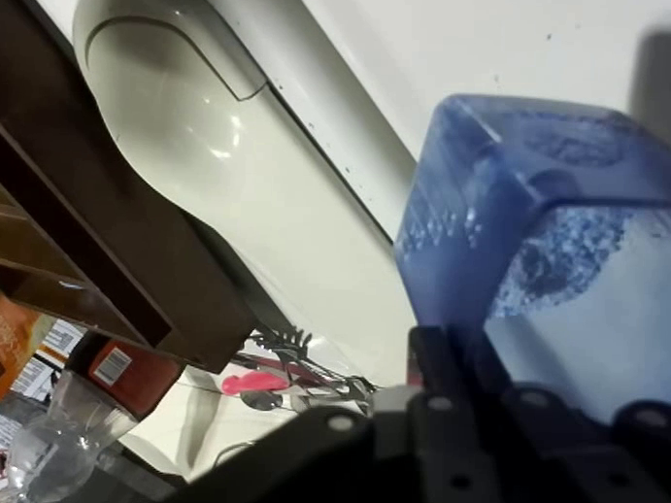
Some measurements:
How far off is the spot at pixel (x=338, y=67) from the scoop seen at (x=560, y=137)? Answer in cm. 14.6 centimetres.
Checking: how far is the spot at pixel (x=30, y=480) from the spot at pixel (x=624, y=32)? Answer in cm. 63.4 centimetres.
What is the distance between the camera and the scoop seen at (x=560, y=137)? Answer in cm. 15.5 centimetres.
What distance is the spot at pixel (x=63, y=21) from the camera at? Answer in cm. 35.4 centimetres.
